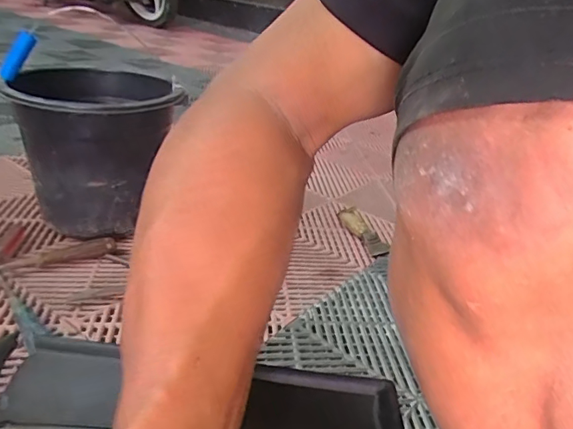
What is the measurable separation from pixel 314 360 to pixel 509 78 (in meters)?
0.55

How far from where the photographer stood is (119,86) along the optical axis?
0.96 m

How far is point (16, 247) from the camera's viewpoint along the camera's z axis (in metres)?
0.82

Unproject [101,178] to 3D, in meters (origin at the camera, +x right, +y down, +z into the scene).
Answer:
(-0.291, -0.057, 0.796)

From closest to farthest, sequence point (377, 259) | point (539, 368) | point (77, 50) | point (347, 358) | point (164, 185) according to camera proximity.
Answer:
point (539, 368) < point (164, 185) < point (347, 358) < point (377, 259) < point (77, 50)

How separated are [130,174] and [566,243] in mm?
768

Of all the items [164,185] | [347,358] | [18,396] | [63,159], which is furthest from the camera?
[63,159]

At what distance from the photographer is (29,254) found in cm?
79.8

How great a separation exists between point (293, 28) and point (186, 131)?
76mm

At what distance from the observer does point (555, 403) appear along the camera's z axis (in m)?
0.17

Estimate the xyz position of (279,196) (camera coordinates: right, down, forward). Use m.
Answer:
(-0.003, -0.009, 0.238)

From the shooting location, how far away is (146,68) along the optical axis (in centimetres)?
267.1

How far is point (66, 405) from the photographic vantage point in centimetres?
25.2

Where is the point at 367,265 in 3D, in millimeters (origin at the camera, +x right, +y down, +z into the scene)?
(145, 91, 852)

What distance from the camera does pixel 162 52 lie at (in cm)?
276.9

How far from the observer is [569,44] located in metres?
0.11

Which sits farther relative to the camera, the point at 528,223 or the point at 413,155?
the point at 413,155

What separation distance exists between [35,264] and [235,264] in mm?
660

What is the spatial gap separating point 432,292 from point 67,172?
0.74 m

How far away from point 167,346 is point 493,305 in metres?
0.12

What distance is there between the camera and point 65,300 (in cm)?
70.0

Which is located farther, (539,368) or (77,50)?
(77,50)

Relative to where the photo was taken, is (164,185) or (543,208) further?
(164,185)
